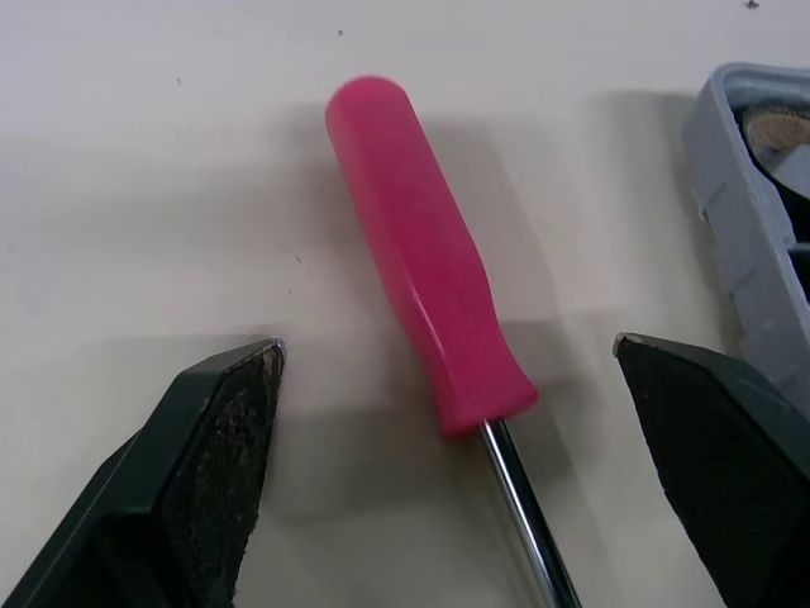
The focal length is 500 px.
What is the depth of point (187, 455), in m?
0.061
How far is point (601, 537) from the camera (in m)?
0.097
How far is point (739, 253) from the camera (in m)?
0.117
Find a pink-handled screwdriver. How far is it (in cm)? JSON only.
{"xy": [425, 290], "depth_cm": 10.0}
